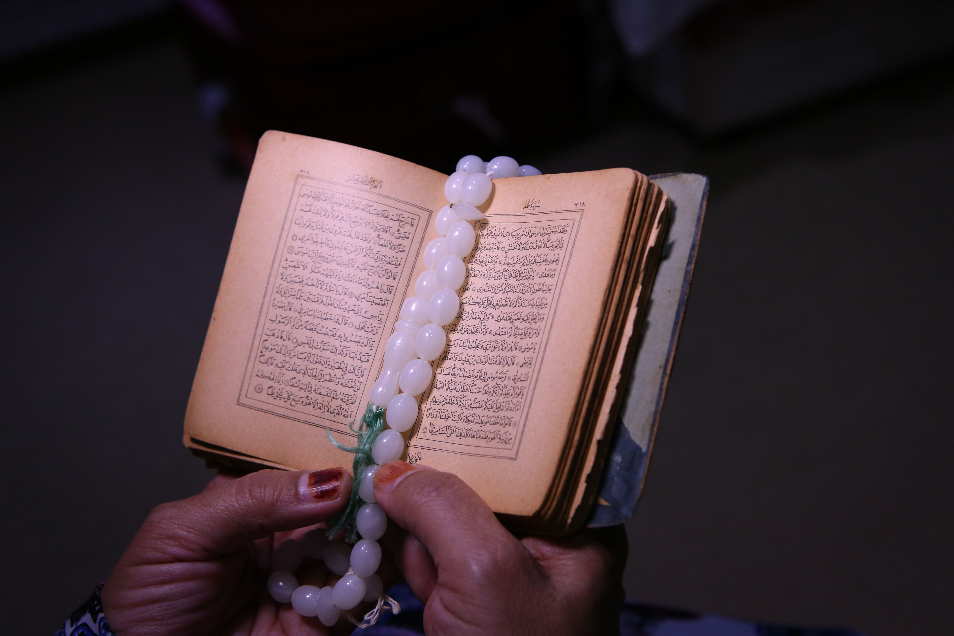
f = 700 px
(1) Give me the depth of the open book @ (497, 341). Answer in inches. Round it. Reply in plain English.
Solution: The range from the camera to the open book @ (497, 341) is 10 inches.
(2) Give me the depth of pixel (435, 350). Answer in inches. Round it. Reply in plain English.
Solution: The range from the camera to pixel (435, 350) is 10 inches.
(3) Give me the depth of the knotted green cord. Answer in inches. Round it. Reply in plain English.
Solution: The range from the camera to the knotted green cord is 10 inches.
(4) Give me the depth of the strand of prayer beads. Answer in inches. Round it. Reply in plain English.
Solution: The range from the camera to the strand of prayer beads is 10 inches.
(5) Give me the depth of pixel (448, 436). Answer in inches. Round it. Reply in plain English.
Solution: The range from the camera to pixel (448, 436) is 10 inches.
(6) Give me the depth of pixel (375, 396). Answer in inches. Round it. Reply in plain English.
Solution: The range from the camera to pixel (375, 396) is 10 inches.
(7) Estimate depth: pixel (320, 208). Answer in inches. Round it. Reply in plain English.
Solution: In camera coordinates, pixel (320, 208) has a depth of 11 inches.
